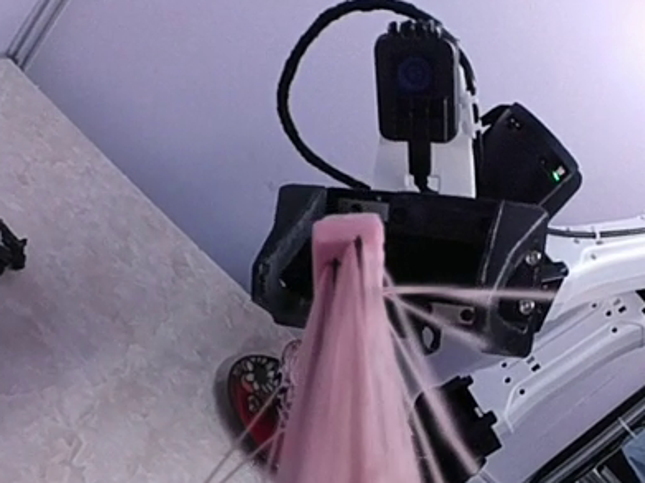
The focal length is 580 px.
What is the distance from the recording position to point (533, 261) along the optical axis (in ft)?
0.754

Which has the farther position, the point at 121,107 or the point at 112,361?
the point at 121,107

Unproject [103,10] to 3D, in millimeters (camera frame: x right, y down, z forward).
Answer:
(-317, -339, 764)

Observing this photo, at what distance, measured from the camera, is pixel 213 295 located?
663 millimetres

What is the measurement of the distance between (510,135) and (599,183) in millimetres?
414

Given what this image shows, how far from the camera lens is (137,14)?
753mm

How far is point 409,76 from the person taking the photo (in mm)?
240

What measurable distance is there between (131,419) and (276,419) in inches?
5.90

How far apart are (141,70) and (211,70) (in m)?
0.109

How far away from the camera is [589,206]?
2.245 feet

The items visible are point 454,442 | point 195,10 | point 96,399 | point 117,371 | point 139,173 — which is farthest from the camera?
point 139,173

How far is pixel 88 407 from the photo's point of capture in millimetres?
406

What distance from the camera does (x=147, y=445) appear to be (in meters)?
0.417

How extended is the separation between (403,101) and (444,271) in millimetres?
76

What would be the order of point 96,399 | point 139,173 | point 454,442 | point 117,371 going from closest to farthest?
point 96,399 < point 117,371 < point 454,442 < point 139,173

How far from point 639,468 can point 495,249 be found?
1.352 meters

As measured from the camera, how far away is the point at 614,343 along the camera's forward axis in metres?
0.515

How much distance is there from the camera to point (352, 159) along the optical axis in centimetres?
72.4

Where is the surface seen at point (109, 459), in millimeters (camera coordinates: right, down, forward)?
(-156, 154, 382)

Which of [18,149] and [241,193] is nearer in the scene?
[18,149]

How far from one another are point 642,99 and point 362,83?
35.3cm

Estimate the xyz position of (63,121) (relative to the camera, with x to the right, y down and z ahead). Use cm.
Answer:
(-34.4, -16.6, 71.8)
